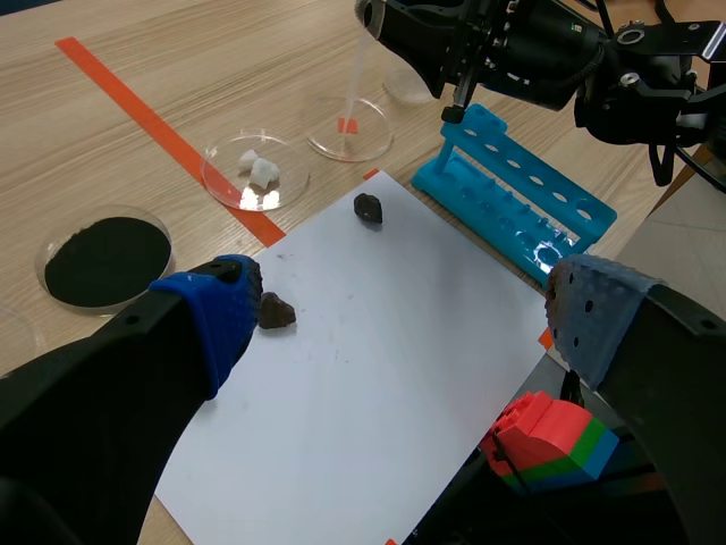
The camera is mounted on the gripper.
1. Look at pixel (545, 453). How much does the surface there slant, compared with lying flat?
About 75 deg
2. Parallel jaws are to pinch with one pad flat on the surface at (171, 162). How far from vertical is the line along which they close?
About 0 deg
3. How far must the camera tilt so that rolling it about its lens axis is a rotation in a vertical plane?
About 56 deg
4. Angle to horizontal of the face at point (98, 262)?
About 2 deg
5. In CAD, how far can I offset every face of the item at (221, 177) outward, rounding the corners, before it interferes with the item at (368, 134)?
About 2 centimetres
